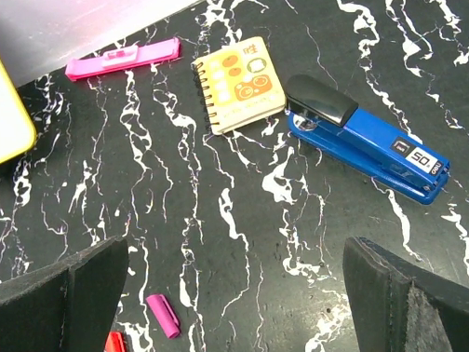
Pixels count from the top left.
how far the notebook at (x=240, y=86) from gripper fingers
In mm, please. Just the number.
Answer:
273
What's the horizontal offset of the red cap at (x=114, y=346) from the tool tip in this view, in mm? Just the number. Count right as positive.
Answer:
-115
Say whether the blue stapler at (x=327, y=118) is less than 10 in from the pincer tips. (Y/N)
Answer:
Y
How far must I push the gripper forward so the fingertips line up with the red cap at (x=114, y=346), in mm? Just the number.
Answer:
25
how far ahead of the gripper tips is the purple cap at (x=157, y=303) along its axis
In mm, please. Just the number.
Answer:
56
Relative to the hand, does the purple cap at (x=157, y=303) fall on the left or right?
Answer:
left
